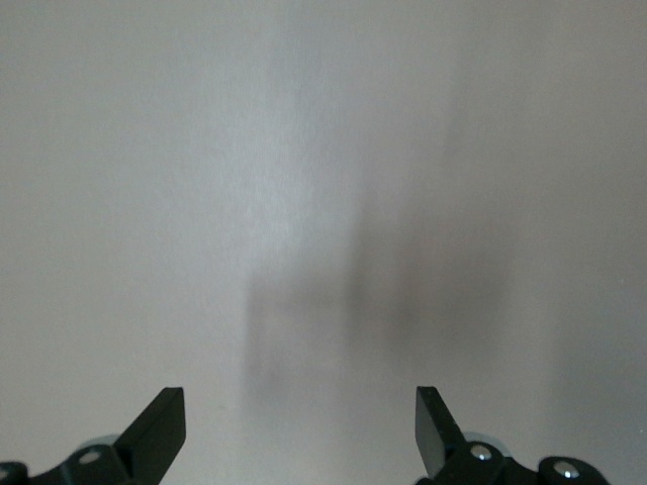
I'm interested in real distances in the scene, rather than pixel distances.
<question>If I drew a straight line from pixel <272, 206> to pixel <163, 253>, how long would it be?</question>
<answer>77 mm</answer>
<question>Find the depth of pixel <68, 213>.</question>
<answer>249 mm</answer>
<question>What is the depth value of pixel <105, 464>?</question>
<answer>101 mm</answer>
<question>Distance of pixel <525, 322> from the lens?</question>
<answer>249 mm</answer>
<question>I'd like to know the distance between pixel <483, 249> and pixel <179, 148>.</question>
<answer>201 mm</answer>
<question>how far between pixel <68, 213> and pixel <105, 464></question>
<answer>200 mm</answer>
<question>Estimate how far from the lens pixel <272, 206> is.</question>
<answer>246 mm</answer>
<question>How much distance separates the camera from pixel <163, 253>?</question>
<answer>250 mm</answer>
